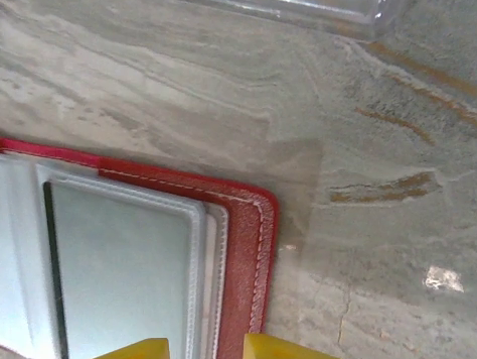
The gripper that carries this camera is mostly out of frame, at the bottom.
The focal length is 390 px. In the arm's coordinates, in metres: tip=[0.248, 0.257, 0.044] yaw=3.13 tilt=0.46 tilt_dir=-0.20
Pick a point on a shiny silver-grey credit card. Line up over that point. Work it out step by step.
Shiny silver-grey credit card: pixel (121, 276)
Going straight down, the gripper lands at: (246, 294)
Gap right in the picture ≈ -0.041 m
Gap up in the picture ≈ 0.000 m
Picture right, in the arm's axes = (cos(yaw), sin(yaw)) = (cos(3.13), sin(3.13)) = (-1.000, 0.012)
Picture up, in the arm's axes = (-sin(yaw), cos(yaw)) = (-0.012, -1.000)
Move = gap right * picture right + gap up * picture up = -0.041 * (-1.000, 0.012) + 0.000 * (-0.012, -1.000) = (0.041, 0.000) m
Target = tip + move = (0.248, 0.257) + (0.041, 0.000) = (0.289, 0.257) m
Length of the move = sqrt(0.041^2 + 0.000^2) = 0.041 m
Lined up to begin with (within 0.02 m)? 0.041 >= 0.02, so no
